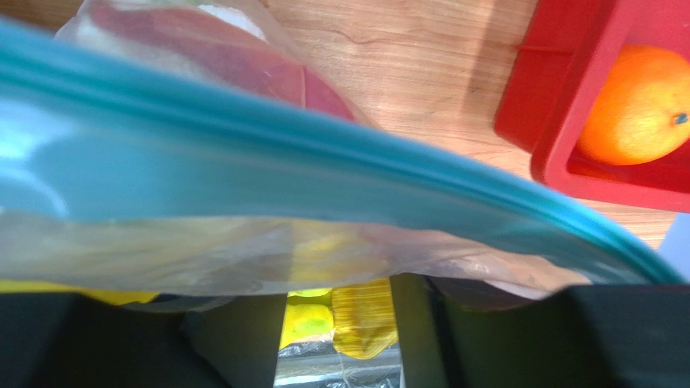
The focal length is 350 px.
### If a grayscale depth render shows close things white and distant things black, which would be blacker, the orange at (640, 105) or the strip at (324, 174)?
The orange

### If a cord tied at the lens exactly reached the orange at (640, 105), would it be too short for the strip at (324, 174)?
No

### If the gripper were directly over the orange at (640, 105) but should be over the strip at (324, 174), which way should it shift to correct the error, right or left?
Left

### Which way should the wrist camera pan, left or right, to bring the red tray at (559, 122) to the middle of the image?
Right

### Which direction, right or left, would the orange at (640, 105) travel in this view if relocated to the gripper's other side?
Left

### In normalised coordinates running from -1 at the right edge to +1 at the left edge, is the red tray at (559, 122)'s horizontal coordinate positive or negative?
Negative

